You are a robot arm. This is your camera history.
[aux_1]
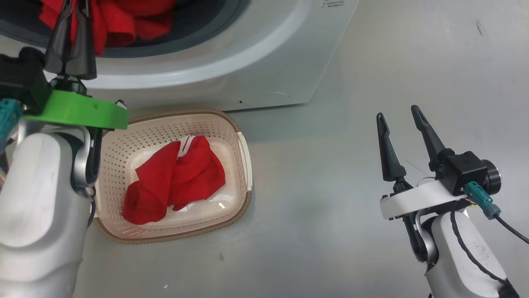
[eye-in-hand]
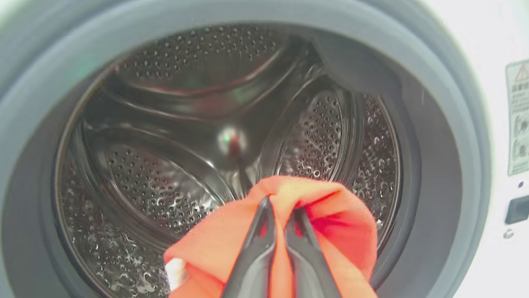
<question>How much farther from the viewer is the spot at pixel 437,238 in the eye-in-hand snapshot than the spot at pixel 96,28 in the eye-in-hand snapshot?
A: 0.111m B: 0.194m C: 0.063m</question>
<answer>C</answer>
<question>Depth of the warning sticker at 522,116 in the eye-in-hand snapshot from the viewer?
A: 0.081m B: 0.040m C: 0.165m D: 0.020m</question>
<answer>C</answer>
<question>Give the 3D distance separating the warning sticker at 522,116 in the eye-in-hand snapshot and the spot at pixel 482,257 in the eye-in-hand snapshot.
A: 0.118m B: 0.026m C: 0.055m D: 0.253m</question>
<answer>A</answer>
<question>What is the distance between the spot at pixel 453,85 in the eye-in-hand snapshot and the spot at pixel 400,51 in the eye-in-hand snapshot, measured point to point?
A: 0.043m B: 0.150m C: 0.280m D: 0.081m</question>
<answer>A</answer>
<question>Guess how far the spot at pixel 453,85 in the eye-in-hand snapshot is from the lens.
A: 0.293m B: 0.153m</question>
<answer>B</answer>
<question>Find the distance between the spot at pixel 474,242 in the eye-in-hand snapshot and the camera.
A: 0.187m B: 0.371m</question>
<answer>A</answer>
